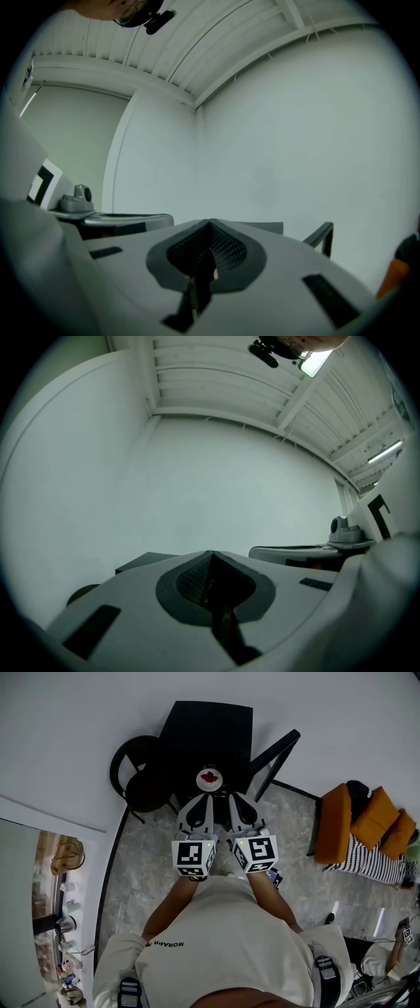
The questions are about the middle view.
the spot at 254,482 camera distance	1070 mm
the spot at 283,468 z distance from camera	1210 mm
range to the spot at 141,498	812 mm
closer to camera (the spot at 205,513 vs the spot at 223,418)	the spot at 205,513
